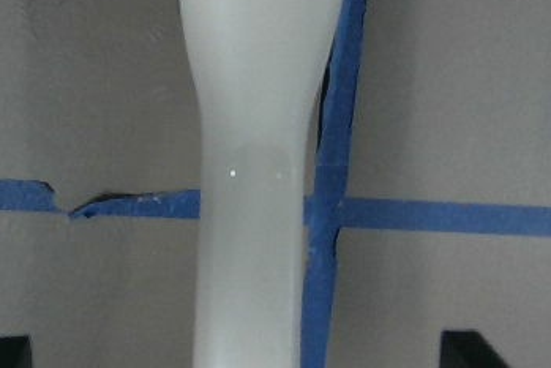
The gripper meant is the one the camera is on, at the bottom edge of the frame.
**Compute the x-y correction (gripper frame, no approach) needed to point the gripper at the brush handle seen at (262, 27). I need it in millimeters. Roughly is fine.**
6 mm to the right / 72 mm up

**What's the camera's distance to the brush handle seen at (262, 27) in millimeters? Roughly is fine.**
159 mm

